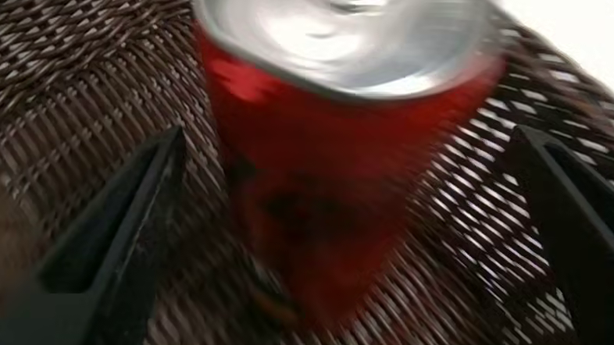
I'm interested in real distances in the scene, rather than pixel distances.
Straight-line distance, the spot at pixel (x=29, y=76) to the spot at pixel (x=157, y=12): 3 inches.
